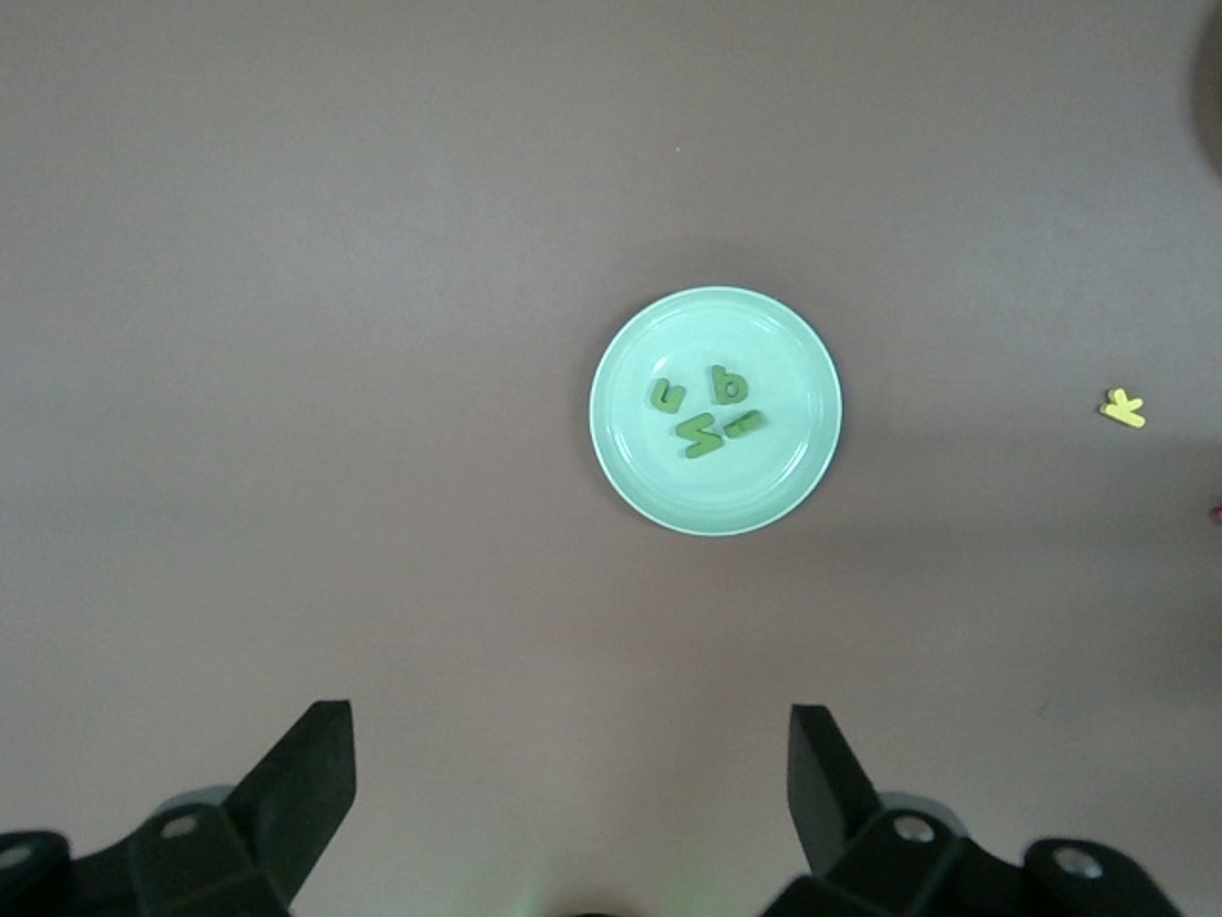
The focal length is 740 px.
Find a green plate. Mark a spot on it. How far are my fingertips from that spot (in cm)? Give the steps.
Where the fingertips would meet: at (570, 746), depth ≈ 16.4 cm
Green plate: at (802, 363), depth ≈ 59.3 cm
Ahead = object depth − fingertip depth = 59.3 − 16.4 = 42.9 cm
Right of the fingertips ≈ 15.9 cm
Down from the fingertips ≈ -14.5 cm
Total distance = √(ahead² + right² + down²) = √(42.9² + 15.9² + (-14.5)²) = 48.0 cm
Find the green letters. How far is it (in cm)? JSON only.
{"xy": [732, 388], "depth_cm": 60.6}
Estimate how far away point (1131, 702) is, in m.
0.641
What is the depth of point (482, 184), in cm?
59.5
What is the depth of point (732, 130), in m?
0.577
